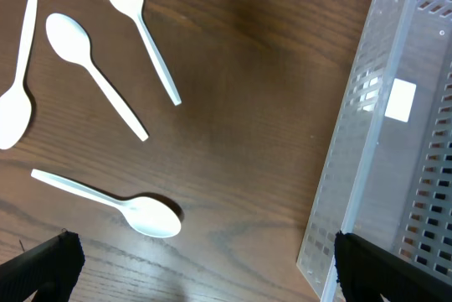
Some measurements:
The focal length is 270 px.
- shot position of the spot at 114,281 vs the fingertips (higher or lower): lower
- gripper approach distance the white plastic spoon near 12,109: 20 cm
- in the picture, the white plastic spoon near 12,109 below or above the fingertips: above
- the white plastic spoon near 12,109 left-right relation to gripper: left
